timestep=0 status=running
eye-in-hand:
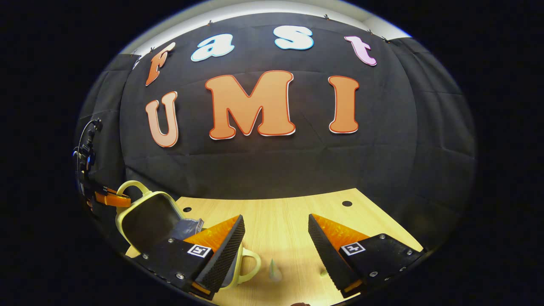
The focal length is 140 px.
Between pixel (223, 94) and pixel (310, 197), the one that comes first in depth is pixel (223, 94).
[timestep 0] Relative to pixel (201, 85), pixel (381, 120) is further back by seven centimetres.
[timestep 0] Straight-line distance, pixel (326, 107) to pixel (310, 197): fifty-one centimetres.
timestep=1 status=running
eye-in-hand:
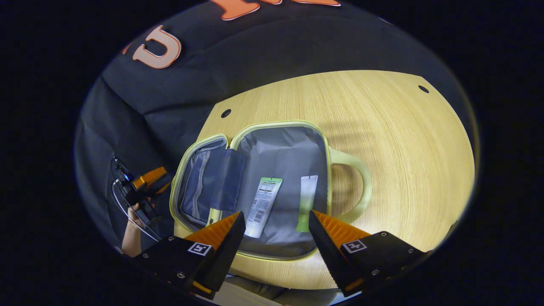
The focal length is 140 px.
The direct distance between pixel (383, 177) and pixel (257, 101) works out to forty-nine centimetres.
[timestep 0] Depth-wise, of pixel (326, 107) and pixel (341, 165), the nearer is pixel (326, 107).
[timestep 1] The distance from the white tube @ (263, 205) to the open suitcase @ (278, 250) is eleven centimetres.
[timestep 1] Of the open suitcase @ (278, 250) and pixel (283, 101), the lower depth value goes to the open suitcase @ (278, 250).
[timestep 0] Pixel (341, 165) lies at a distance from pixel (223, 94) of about sixty-five centimetres.
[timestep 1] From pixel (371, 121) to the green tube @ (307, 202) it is twenty-seven centimetres.
